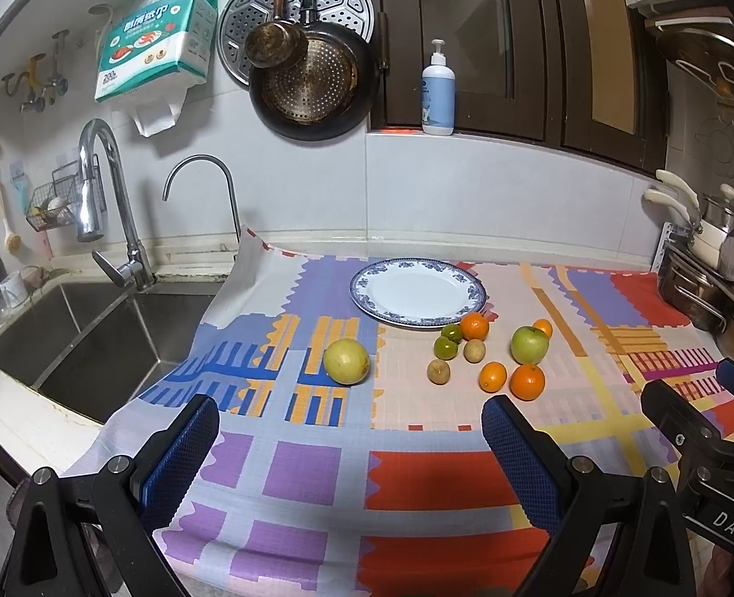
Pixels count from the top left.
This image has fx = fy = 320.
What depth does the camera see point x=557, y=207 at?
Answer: 543 millimeters.
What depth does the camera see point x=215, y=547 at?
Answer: 170 millimeters.
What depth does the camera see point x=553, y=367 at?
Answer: 358 millimeters.
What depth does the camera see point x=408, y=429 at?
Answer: 292 millimeters.
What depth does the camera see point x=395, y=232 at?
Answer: 605 millimeters.
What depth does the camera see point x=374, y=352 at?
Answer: 393 millimeters.
